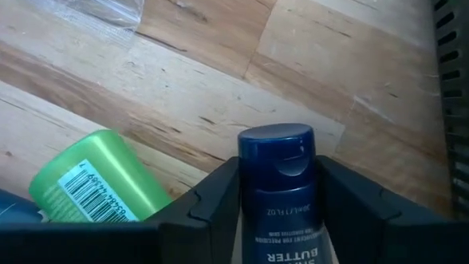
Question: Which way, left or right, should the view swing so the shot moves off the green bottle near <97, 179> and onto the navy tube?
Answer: right

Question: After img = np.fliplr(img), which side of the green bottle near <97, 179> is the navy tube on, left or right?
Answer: left

